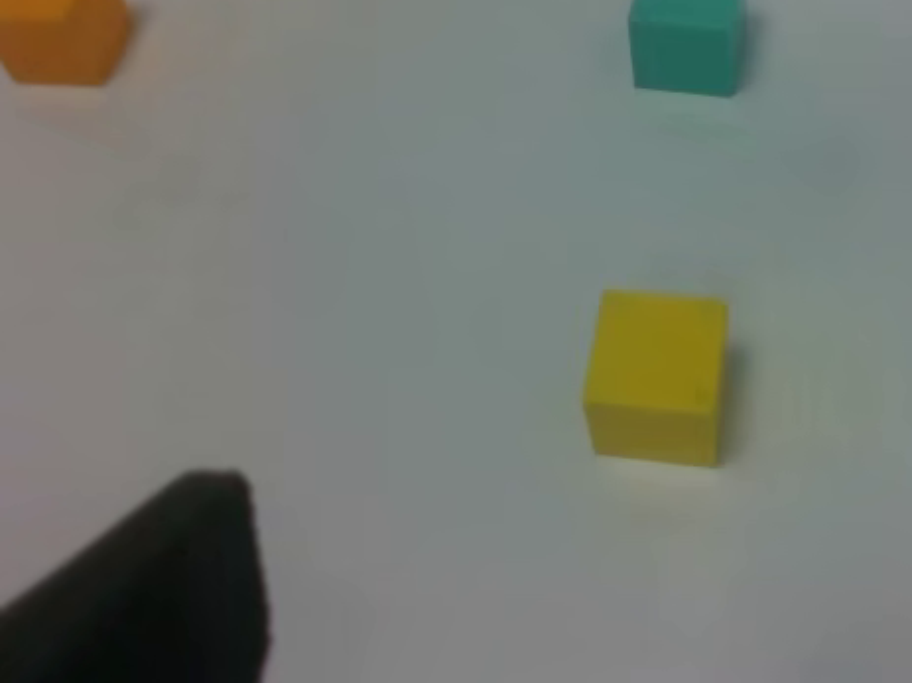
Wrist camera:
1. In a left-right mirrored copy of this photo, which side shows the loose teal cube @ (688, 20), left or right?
Left
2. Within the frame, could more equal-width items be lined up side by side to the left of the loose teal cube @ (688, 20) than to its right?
Yes
